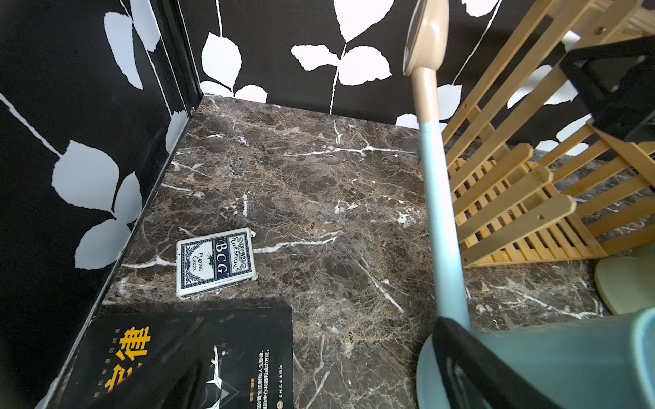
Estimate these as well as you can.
Depth difference? the point at (x=405, y=116) vs. the point at (x=452, y=54). [metres] -> 0.103 meters.
Can you see whether the point at (x=321, y=355) or the point at (x=171, y=172) is farther from the camera? -> The point at (x=171, y=172).
Answer this for the image: the point at (x=343, y=46) closer to the camera than the point at (x=456, y=88)? -> Yes.
